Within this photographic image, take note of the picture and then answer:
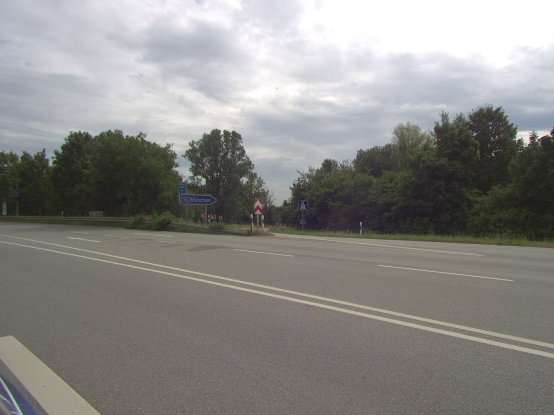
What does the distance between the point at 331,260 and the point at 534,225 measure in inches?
728

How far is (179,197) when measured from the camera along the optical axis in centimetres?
3132

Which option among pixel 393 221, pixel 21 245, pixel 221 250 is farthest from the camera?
pixel 393 221

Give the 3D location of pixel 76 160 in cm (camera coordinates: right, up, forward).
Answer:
(-2210, 510, 4288)

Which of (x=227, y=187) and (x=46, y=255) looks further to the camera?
(x=227, y=187)

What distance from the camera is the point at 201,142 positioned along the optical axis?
6901cm

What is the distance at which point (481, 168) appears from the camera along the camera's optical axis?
32.5 m

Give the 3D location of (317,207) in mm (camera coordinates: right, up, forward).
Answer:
(4257, 2, 38315)

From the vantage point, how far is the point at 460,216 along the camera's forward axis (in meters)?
26.6

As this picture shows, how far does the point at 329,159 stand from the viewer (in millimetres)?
60652

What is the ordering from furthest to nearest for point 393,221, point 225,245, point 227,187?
1. point 227,187
2. point 393,221
3. point 225,245

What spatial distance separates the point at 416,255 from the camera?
1113cm

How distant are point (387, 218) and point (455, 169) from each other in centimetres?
686

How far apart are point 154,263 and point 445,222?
76.0 feet

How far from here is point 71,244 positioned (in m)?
17.2

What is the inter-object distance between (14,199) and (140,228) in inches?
1444

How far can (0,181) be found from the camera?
54.9 meters

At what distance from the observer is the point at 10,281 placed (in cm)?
820

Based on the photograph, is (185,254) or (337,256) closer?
(337,256)

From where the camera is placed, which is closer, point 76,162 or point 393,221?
point 393,221

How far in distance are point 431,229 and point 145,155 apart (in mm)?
23627

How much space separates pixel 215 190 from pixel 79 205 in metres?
30.4

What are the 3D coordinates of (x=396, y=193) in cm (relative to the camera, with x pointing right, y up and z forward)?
(1043, 115, 3171)
